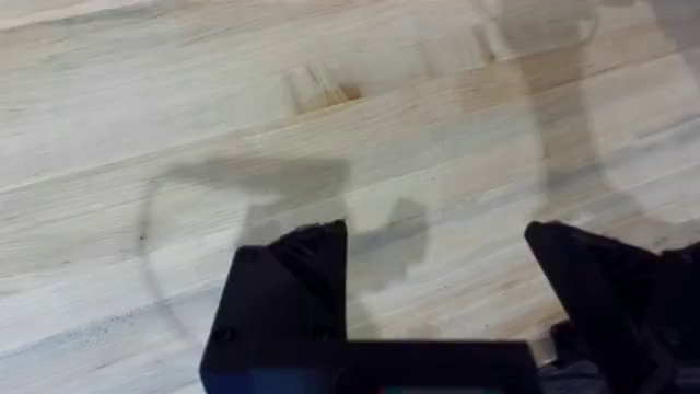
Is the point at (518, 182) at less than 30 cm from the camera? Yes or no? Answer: No
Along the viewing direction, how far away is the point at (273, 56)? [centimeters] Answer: Approximately 40 cm
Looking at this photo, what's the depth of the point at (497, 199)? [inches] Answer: Approximately 18 in
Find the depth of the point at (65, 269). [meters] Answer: Approximately 0.37 m
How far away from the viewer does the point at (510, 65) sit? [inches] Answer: Approximately 18 in
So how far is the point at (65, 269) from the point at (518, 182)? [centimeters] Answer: Approximately 48 cm
